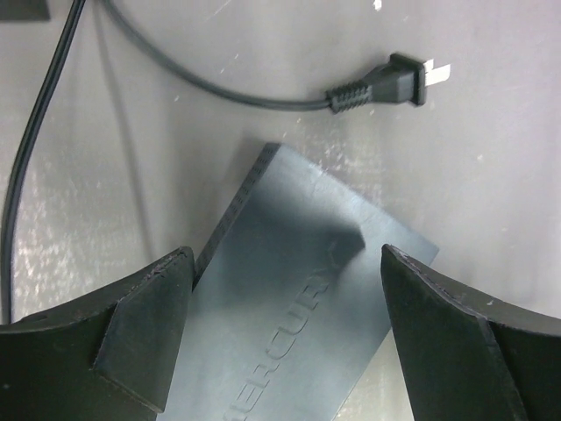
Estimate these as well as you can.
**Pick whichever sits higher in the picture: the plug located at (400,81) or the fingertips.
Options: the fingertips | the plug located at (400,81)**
the plug located at (400,81)

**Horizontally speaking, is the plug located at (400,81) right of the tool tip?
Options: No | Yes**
Yes

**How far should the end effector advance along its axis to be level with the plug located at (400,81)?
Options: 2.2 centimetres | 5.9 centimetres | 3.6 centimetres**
5.9 centimetres

